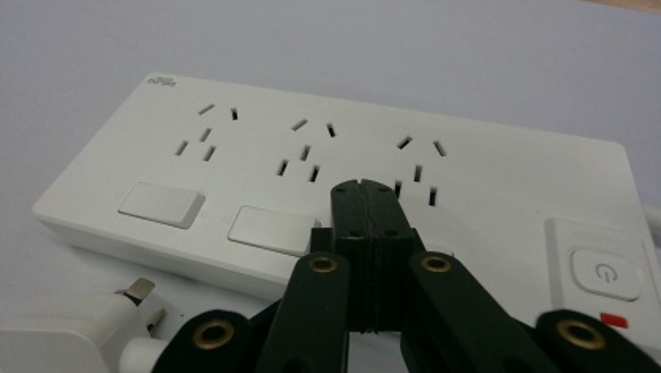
the white power strip located at (x=256, y=165) depth: 13.3 centimetres
camera depth of point (x=84, y=337): 8.5 centimetres
depth to the white plug located at (x=70, y=335): 8.5 centimetres
the white power strip located at (x=256, y=165) distance from point (x=89, y=321): 7.1 centimetres
point (x=416, y=329) observed depth: 7.1 centimetres
direct distance the white plug located at (x=70, y=335)–point (x=166, y=168): 6.6 centimetres
point (x=166, y=168) depth from viewpoint: 13.4 centimetres
est. distance point (x=84, y=337) to point (x=165, y=241): 3.6 centimetres
